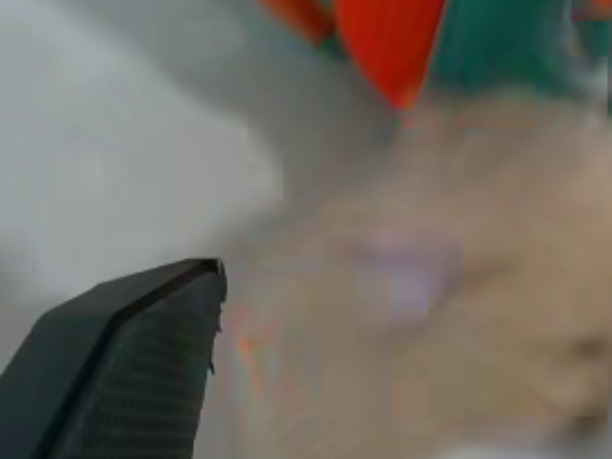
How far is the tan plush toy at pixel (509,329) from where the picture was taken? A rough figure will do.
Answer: approx. 10 centimetres
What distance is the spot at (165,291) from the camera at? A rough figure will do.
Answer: approx. 9 centimetres
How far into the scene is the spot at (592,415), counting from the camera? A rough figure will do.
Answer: approx. 10 centimetres
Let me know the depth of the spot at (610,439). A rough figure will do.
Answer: approx. 10 centimetres
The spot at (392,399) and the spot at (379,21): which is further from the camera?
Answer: the spot at (379,21)
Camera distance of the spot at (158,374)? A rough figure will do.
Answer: approx. 9 centimetres
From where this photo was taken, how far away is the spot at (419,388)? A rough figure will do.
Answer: approx. 11 centimetres
